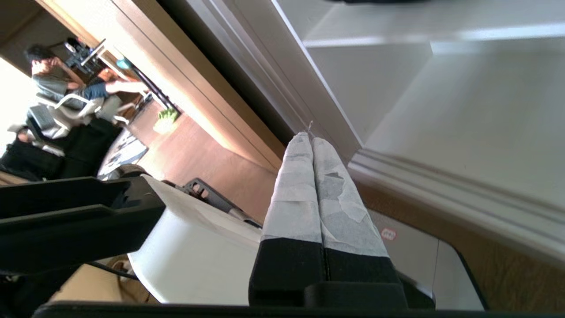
Need depth of the point at (416, 254) from the camera. Answer in mm. Just the number.
Answer:
533
Need depth of the point at (321, 124) from the camera. Answer in mm. Just the number.
Answer:
913
Need depth of the point at (294, 130) from the camera. Answer in mm. Just the number.
Answer:
950
Tell me how far it is between the point at (416, 254) and the point at (321, 124). Answer in mm. Just the number.
Answer:
496
